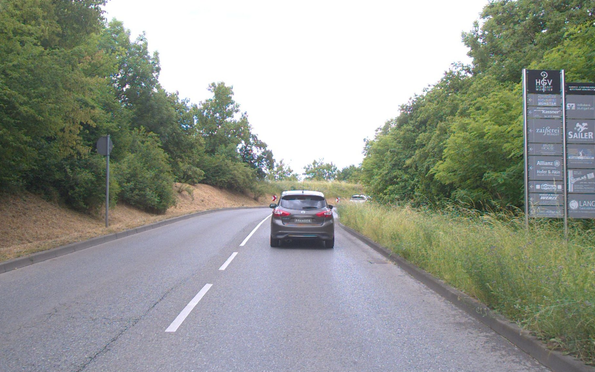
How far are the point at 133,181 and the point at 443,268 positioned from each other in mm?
18257

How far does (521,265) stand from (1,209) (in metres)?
13.7

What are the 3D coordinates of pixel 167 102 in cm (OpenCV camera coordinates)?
(-807, -490, 3247)

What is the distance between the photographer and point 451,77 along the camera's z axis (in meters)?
26.6

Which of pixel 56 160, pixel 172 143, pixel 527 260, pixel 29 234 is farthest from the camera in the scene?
pixel 172 143

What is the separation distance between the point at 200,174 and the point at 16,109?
1389 inches

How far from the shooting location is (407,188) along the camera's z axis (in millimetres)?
22599

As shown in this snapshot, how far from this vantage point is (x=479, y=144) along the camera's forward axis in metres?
12.8

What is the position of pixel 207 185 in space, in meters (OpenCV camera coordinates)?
(-8.01, -0.05, 46.44)

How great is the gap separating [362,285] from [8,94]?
25.2 ft

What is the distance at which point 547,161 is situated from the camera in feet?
30.3

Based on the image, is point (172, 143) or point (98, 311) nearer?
point (98, 311)

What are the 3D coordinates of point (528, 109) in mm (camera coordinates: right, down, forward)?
(4047, -1285, 9163)

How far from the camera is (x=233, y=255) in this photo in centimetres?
1243

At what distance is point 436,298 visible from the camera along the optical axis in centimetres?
771

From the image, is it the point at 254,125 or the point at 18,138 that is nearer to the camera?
the point at 18,138

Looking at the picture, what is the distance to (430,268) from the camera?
9.40m

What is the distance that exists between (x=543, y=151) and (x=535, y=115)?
627mm

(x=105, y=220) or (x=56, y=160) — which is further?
(x=105, y=220)

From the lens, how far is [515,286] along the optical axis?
583 centimetres

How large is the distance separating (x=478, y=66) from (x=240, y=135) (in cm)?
3432

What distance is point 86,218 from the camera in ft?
60.5

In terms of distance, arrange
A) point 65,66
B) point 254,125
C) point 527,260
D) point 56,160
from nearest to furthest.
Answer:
point 527,260, point 65,66, point 56,160, point 254,125
